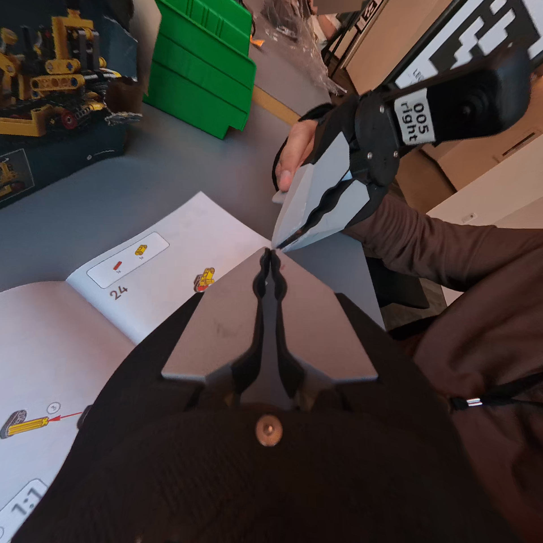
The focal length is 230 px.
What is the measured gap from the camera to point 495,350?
0.303 metres

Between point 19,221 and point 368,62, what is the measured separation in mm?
5907

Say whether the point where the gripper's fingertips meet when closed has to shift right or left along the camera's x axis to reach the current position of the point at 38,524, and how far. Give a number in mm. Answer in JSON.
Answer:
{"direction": "left", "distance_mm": 42}

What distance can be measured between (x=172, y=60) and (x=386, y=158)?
0.247 metres

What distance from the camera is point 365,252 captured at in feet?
1.471

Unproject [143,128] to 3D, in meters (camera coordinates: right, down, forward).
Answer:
(-0.145, -0.162, 0.258)

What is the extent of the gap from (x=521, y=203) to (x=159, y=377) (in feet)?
9.636

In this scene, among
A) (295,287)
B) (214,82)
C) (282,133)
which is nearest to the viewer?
(295,287)

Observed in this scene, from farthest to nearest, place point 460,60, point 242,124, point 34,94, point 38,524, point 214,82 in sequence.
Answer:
point 460,60, point 242,124, point 214,82, point 34,94, point 38,524

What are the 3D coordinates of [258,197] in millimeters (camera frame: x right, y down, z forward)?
(-18, -97, 301)

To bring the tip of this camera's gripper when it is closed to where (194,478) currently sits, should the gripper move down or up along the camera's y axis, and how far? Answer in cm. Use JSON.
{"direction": "down", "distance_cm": 5.4}

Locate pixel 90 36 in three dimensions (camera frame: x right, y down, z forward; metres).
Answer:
(-0.107, -0.138, 0.134)

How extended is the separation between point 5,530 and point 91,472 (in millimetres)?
91

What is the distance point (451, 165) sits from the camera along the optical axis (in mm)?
4180

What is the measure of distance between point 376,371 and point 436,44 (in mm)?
795

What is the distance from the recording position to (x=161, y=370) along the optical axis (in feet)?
0.216

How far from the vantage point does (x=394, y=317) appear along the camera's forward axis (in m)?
1.464

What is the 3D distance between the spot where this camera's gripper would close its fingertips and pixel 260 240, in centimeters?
10.9

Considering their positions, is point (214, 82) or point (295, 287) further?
point (214, 82)

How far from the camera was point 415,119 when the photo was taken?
0.183 metres

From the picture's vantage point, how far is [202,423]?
5.1 centimetres

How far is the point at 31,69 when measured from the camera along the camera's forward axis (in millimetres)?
120

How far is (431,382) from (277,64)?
0.745m

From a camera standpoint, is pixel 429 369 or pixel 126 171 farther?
pixel 429 369

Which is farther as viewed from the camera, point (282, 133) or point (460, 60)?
point (460, 60)

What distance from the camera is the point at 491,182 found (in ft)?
7.254

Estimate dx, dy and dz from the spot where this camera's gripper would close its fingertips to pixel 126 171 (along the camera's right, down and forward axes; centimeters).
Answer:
(-13.9, -8.1, 6.6)
